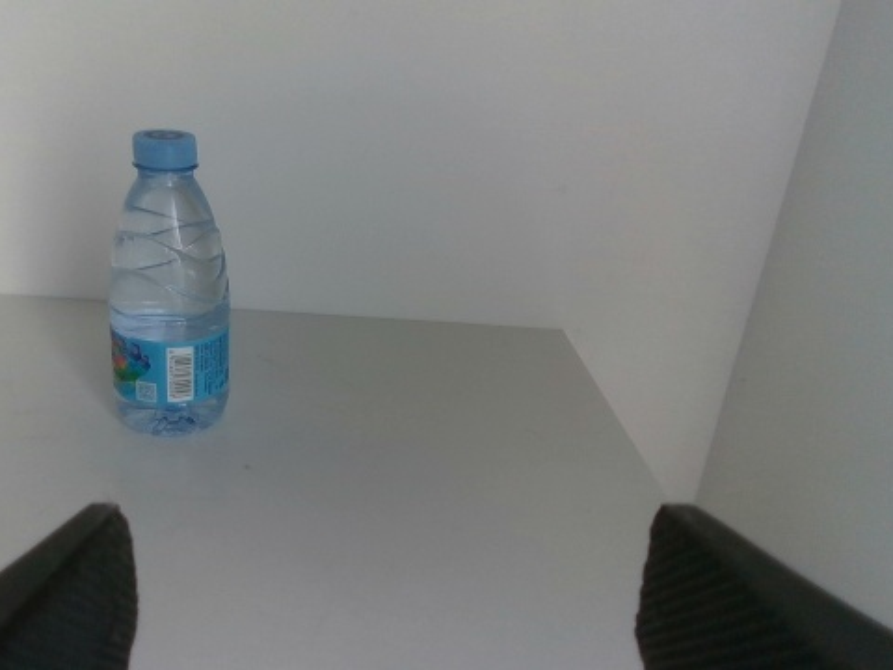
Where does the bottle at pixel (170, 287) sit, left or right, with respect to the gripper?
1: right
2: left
2
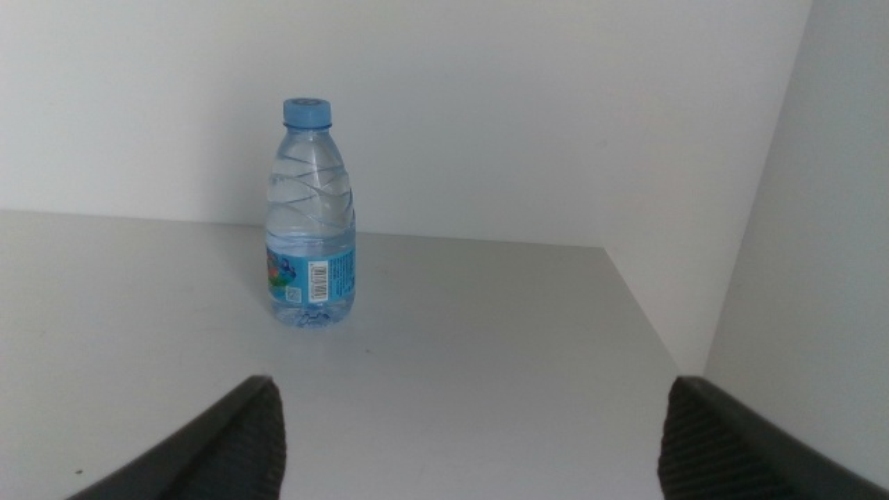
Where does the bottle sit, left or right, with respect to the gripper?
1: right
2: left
2
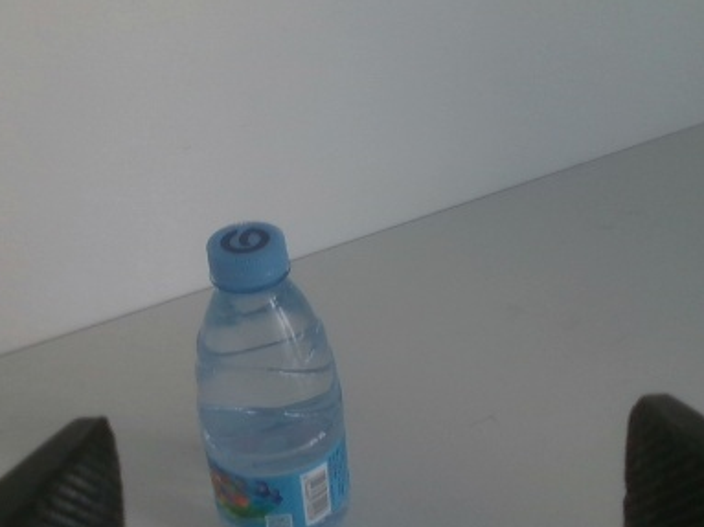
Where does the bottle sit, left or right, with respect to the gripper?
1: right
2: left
2
